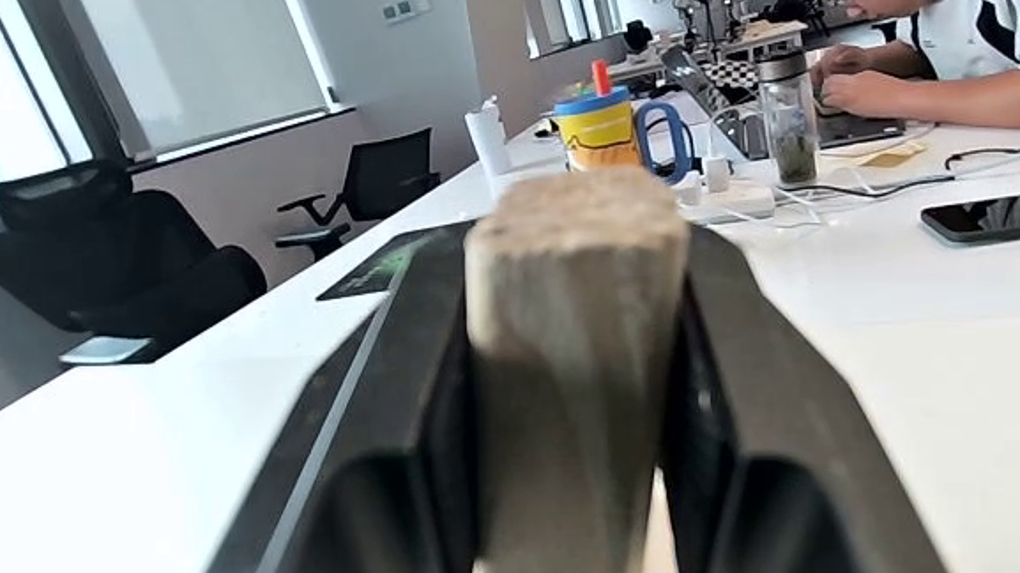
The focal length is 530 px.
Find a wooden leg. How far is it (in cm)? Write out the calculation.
Pixel: (577, 260)
Edges: (478, 389), (665, 389)
Apparent size = 665 - 478 = 187 px
Actual size ~ 2.2 cm
Depth = focal length * actual size / apparent size = 530 * 2.2 / 187 = 6.2 cm
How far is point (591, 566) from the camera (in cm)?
7.3
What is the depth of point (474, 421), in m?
0.07
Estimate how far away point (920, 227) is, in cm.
49.1
